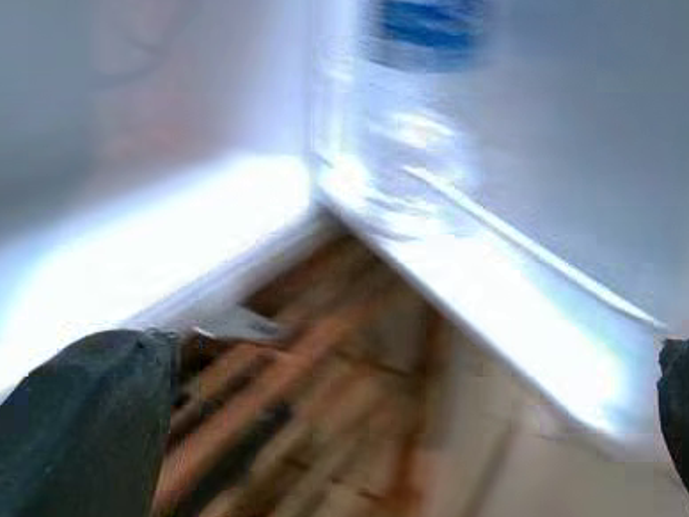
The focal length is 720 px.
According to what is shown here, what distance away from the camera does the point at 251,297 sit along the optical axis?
0.46 metres

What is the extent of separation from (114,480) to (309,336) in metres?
0.45

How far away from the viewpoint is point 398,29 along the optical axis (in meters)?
0.43

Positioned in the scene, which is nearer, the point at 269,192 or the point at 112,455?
the point at 112,455

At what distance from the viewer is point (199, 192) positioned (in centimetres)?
48.3

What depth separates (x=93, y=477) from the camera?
2.80 inches

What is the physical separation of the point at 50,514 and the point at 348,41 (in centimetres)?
42.7

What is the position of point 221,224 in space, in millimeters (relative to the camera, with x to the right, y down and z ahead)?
(-78, -21, 461)

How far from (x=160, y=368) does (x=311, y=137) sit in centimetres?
41.2

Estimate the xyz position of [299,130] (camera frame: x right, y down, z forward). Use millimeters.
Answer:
(-30, -88, 497)

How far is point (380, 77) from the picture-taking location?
0.46 metres

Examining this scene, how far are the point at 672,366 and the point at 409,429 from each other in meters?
0.75

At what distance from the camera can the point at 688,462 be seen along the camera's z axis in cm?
9.0

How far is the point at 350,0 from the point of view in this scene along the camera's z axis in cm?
44.8

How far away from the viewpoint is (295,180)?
0.50m

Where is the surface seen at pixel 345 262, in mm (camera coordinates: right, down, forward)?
(1, 3, 513)

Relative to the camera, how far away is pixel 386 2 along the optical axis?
0.43 meters

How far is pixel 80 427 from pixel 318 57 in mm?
429
